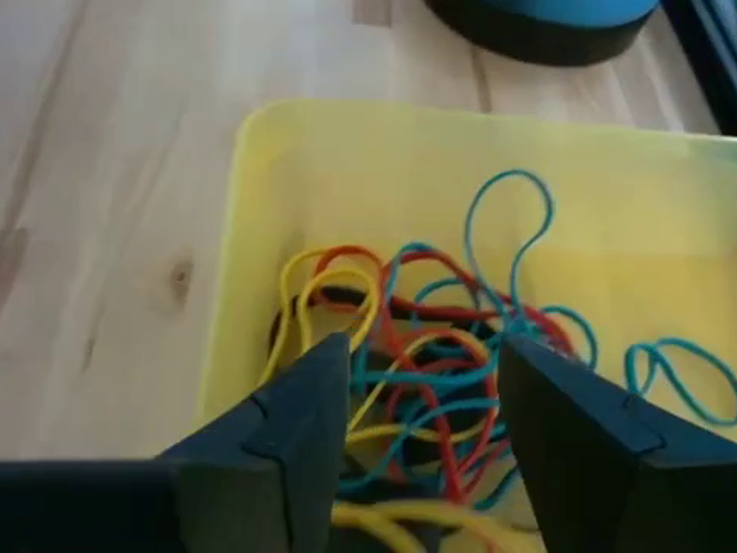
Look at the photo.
pixel 366,203 distance from viewpoint = 19.8 cm.
measured depth of pixel 14,125 = 22.5 cm.
pixel 410,424/pixel 143,484 closer to camera = Pixel 143,484.
pixel 693,149 depth value = 17.9 cm.
